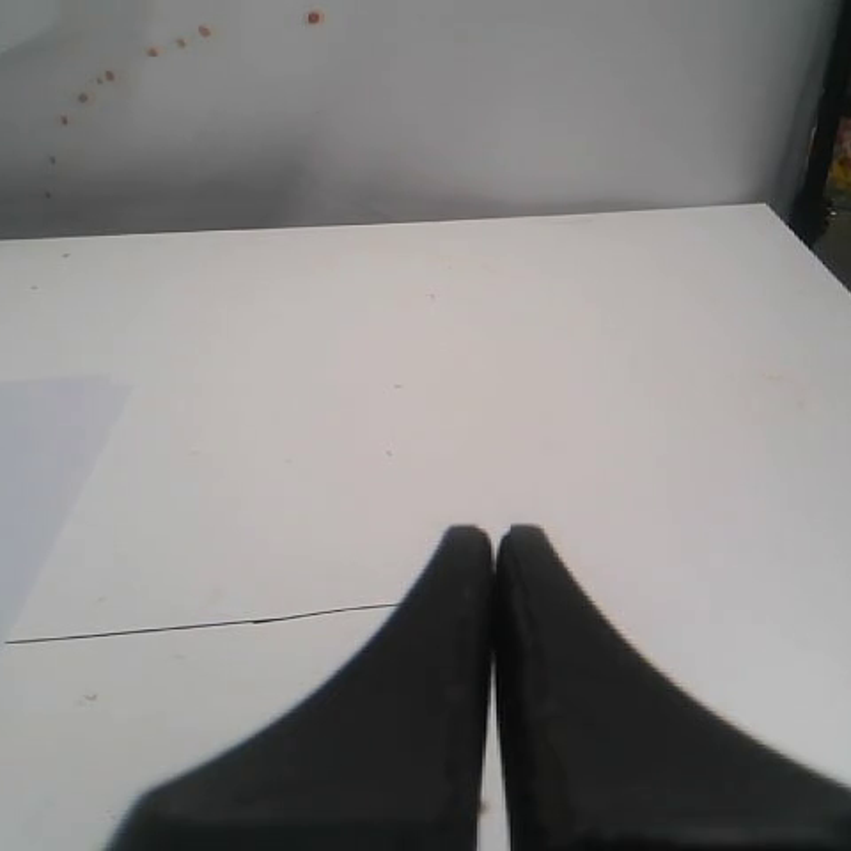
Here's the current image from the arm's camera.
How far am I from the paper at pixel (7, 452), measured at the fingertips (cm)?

Right now, the paper at pixel (7, 452) is 40 centimetres from the gripper tips.

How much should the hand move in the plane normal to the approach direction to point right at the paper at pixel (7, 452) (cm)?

In the end effector's frame, pointing the fingers straight at the paper at pixel (7, 452) calls for a shift of 24 centimetres left and 11 centimetres down.

